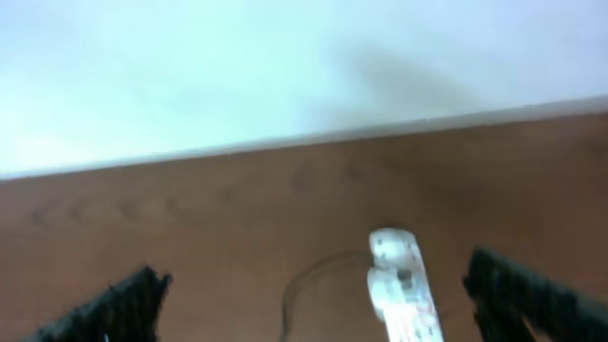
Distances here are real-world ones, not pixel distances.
(1) Measure the straight-line distance from point (x=373, y=36) to point (x=256, y=279).
Solution: 38.8 centimetres.
(2) How far away does point (x=256, y=279) sit from the point where this was shot?
Solution: 47.0 centimetres.
(3) Give the depth of point (x=373, y=36) relative to the camera.
Solution: 41.0 centimetres.
(4) how far point (x=419, y=316) from point (x=319, y=213)
Solution: 20.5 centimetres.
(5) Of the two, point (x=79, y=213) and point (x=429, y=87), which is closest to the camera?
Solution: Point (x=429, y=87).
(6) How far away from the viewer does point (x=419, y=316) sit?
Solution: 39.1 centimetres.
(7) need distance point (x=79, y=213) to point (x=429, y=87)
Solution: 67.4 centimetres.
(8) So how far away from us is point (x=426, y=189) in this picture?
Solution: 50.1 centimetres.
